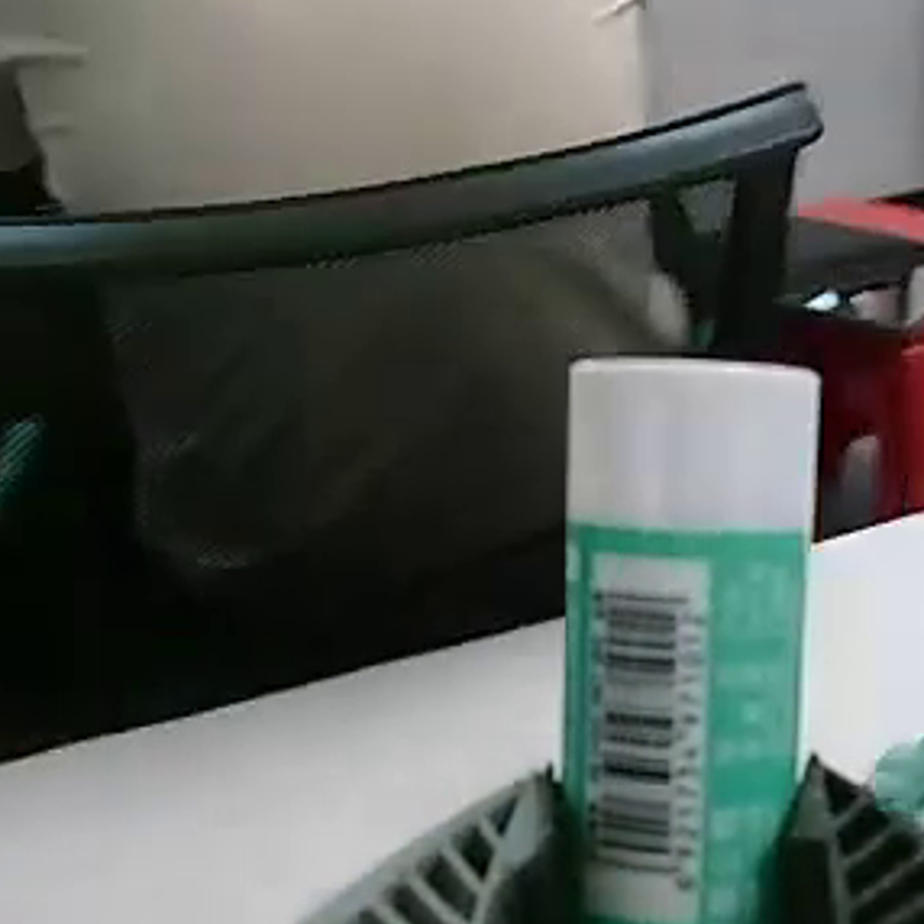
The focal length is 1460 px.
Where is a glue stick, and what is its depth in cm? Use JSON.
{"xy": [686, 447], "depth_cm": 12.0}
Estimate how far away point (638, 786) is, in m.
0.125
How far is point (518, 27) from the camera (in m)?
0.725
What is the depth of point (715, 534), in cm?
12.1
